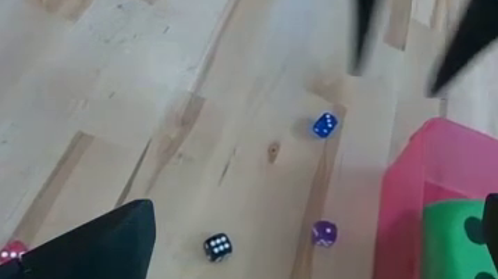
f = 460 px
**Question:** Is the gripper lined up with the black die @ column 216, row 246 to within 4.6 cm? Answer yes or no.
**Answer:** No

**Question:** What is the fingertip distance to the purple die @ column 324, row 232, in cm? A rough figure will do.
**Answer:** 20 cm

**Question:** find the forward offset of the black die @ column 216, row 246 from the fingertips along the gripper's pointing direction
In cm, please. A rough figure will do.
**Answer:** 14 cm

